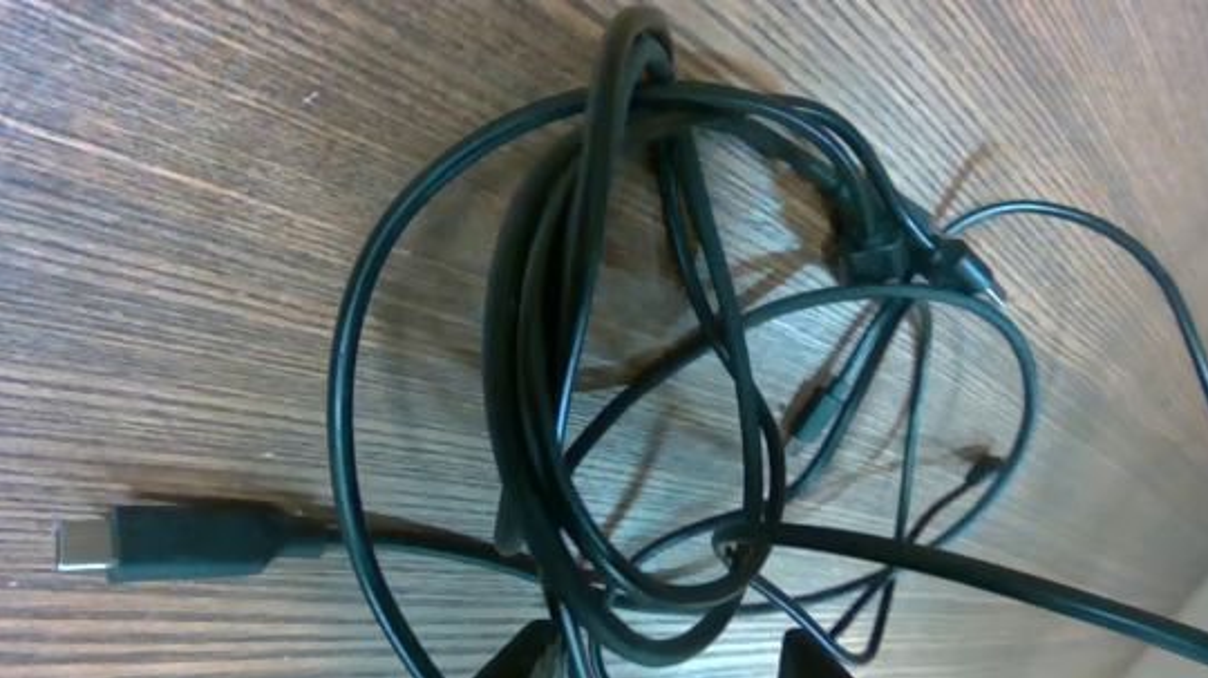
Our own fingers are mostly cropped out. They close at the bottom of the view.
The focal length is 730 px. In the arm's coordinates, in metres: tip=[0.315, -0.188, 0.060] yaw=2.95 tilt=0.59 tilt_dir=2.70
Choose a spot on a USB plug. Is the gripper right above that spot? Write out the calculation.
USB plug: at (153, 544)
Where the gripper would land: (475, 397)
Gap right in the image ≈ -0.058 m
Gap up in the image ≈ -0.003 m
Image right, in the arm's axes = (cos(yaw), sin(yaw)) = (cos(2.95), sin(2.95)) = (-0.982, 0.190)
Image up, in the arm's axes = (-sin(yaw), cos(yaw)) = (-0.190, -0.982)
Move = gap right × image right + gap up × image up = -0.058 × (-0.982, 0.190) + (-0.003) × (-0.190, -0.982) = (0.058, -0.008) m
Goal = tip + move = (0.315, -0.188) + (0.058, -0.008) = (0.373, -0.196) m
Distance to move = √(0.058² + (-0.008)²) = 0.059 m
Lined up (within 0.02 m)? 0.059 ≥ 0.02, so no
